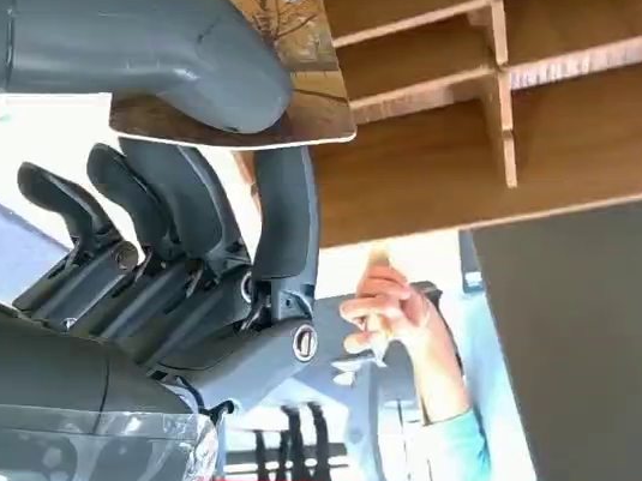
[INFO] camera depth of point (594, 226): 33 cm.
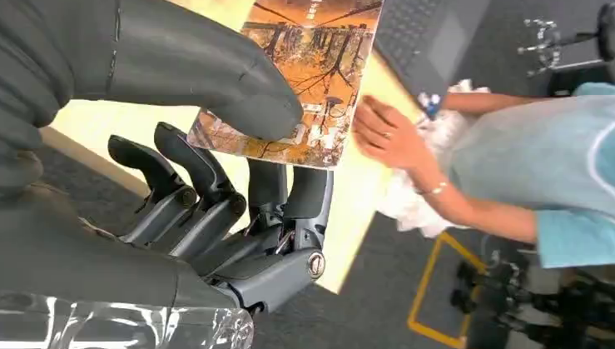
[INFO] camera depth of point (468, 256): 229 cm.
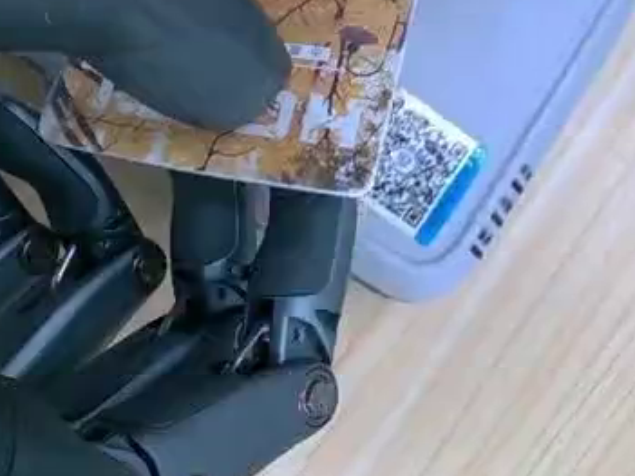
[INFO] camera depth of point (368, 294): 17 cm.
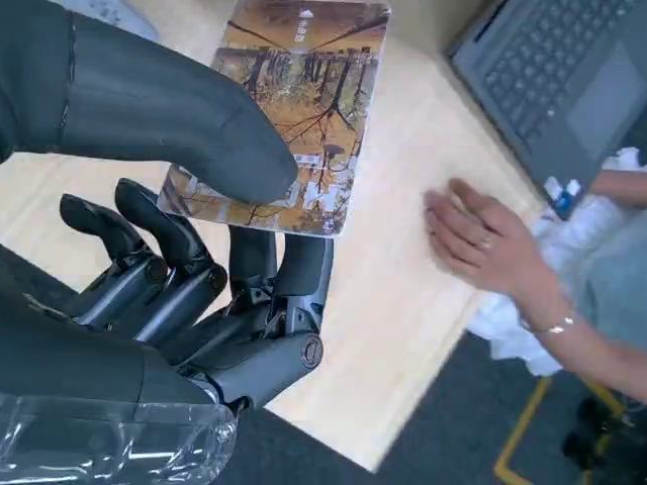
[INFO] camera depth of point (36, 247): 28 cm.
